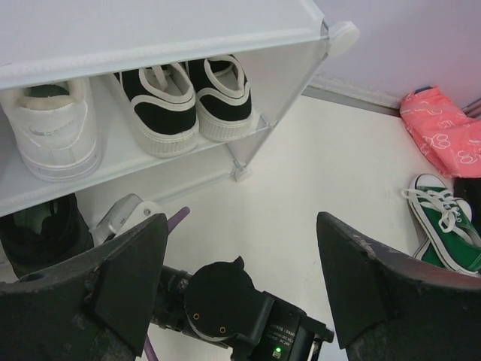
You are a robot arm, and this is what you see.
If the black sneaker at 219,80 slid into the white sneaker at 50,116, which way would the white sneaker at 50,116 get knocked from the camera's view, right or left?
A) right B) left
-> B
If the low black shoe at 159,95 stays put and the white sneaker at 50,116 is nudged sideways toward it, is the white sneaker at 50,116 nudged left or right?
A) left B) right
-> B
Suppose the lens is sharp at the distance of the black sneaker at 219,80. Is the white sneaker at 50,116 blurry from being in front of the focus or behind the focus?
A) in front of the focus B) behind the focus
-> A
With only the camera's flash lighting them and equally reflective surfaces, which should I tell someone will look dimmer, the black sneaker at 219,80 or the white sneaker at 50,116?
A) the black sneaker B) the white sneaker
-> A
